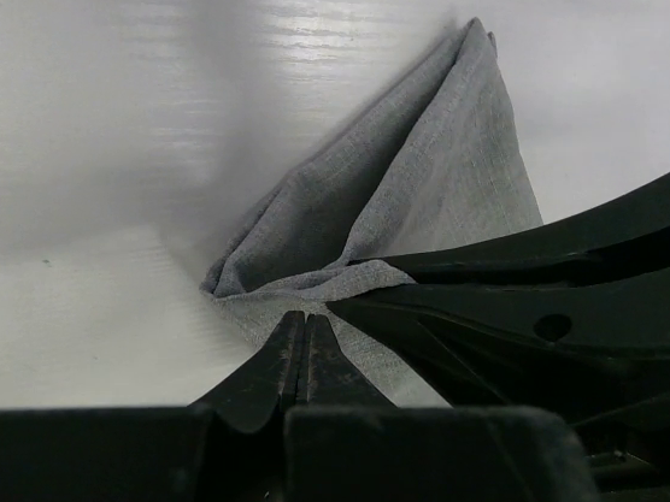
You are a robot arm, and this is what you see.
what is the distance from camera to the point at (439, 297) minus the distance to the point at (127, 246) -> Approximately -3.2 centimetres.
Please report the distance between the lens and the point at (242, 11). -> It's 16.3 centimetres away.
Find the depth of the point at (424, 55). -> Looks like 21.0 centimetres.
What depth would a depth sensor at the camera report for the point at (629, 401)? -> About 10.7 centimetres from the camera.
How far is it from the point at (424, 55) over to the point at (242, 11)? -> Just about 8.5 centimetres.
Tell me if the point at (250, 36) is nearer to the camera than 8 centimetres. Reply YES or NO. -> NO.
